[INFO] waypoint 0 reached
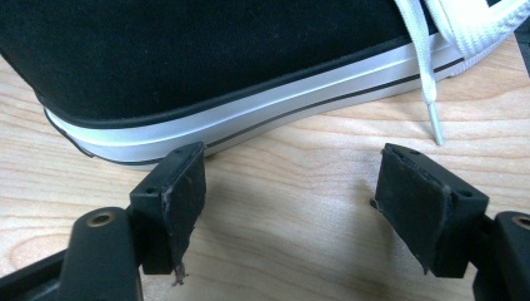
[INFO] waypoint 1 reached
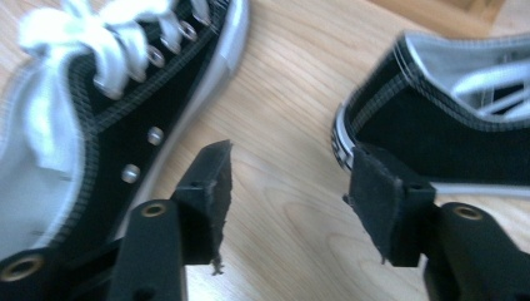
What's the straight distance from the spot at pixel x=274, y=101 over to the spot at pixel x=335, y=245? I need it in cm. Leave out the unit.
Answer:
10.2
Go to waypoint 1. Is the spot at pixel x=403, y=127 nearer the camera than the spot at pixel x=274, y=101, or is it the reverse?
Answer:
spot at pixel x=403, y=127
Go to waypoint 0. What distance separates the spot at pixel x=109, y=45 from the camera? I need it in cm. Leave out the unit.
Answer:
7.0
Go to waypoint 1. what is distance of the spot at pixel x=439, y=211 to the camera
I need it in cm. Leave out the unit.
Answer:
6.9
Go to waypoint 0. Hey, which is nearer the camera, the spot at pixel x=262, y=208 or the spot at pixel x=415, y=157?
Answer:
spot at pixel x=415, y=157
